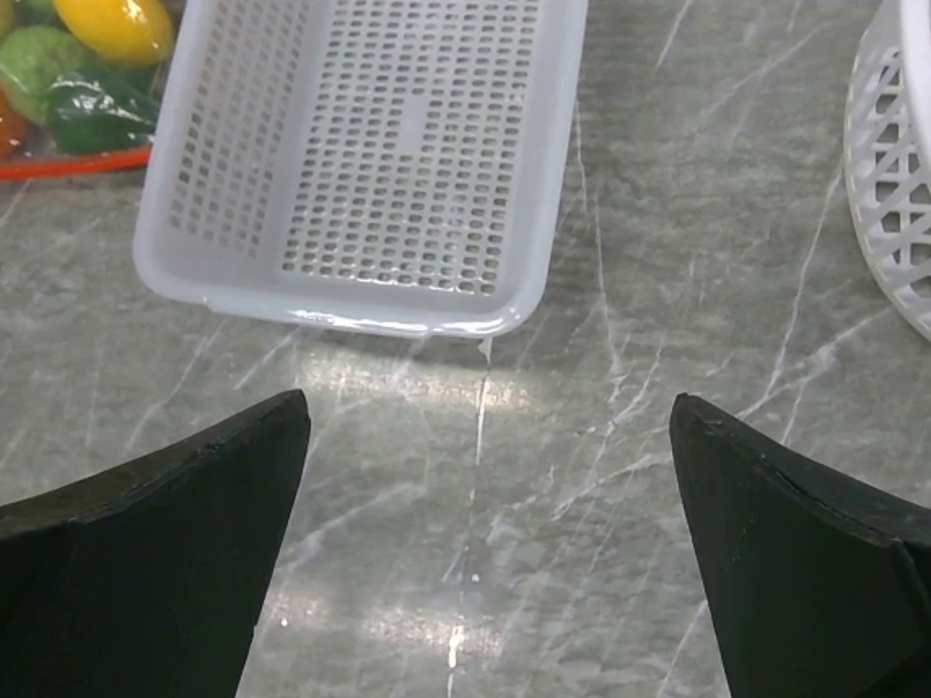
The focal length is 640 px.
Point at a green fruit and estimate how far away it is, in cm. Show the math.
Pixel: (34, 56)
Edge pixels: (10, 99), (62, 31)
Span in pixels = √((62 − 10)² + (99 − 31)²) = 86 px
Real span ≈ 6.8 cm
Depth = focal length × real span ÷ span in pixels = 640 × 6.8 ÷ 86 = 50.6 cm
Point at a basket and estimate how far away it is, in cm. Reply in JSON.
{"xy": [357, 170], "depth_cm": 50.5}
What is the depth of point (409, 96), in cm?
50.9
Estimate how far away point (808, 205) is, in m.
0.451
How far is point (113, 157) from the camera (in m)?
0.491
